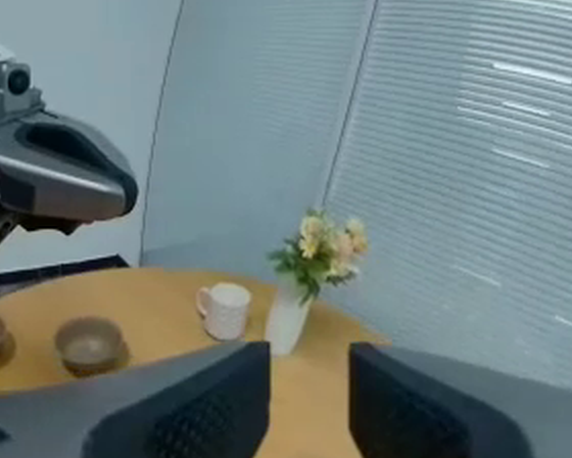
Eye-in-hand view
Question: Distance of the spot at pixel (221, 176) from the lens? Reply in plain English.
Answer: Looking through the camera, the spot at pixel (221, 176) is about 1210 millimetres away.

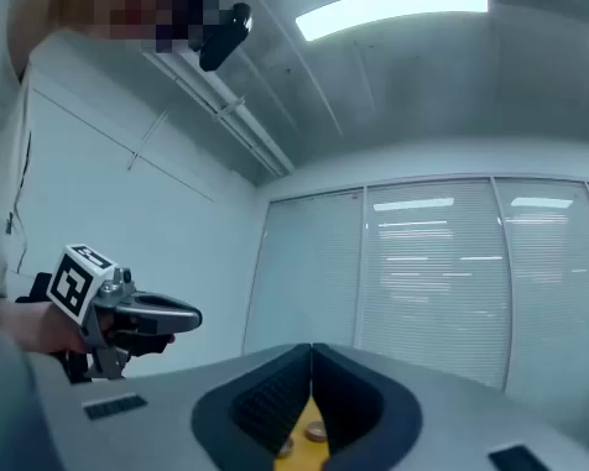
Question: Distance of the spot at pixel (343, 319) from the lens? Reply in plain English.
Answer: Looking through the camera, the spot at pixel (343, 319) is about 1275 millimetres away.

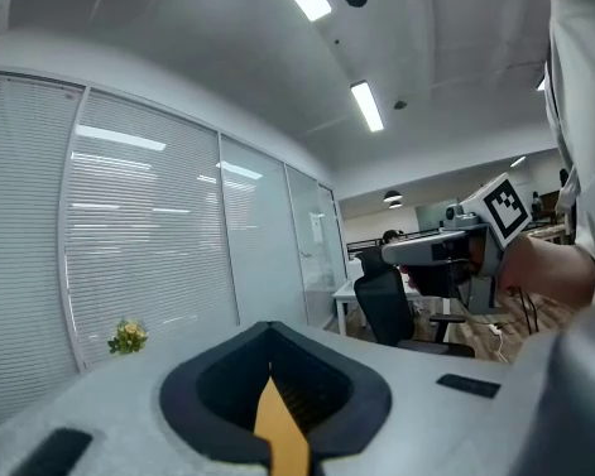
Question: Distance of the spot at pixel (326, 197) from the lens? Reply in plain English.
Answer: Looking through the camera, the spot at pixel (326, 197) is about 3557 millimetres away.

